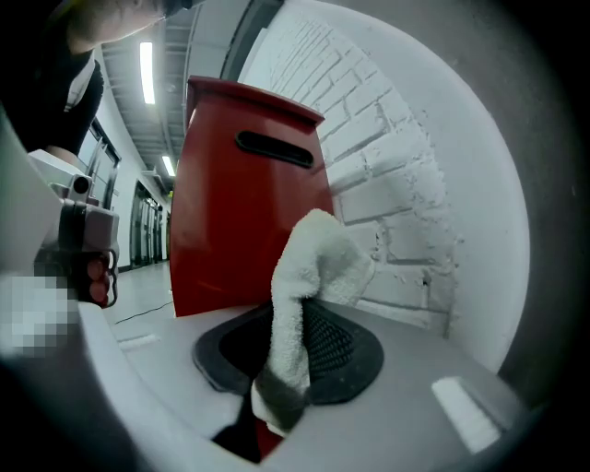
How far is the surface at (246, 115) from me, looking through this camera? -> It's 13.0 cm away.
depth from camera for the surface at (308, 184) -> Approximately 15.8 cm.
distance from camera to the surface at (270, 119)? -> Its depth is about 14.7 cm.
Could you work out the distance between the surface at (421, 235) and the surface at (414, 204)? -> Somewhere around 4.1 cm.
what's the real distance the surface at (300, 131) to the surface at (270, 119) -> My estimate is 4.7 cm.
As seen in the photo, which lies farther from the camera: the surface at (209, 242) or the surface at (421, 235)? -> My answer is the surface at (421, 235).
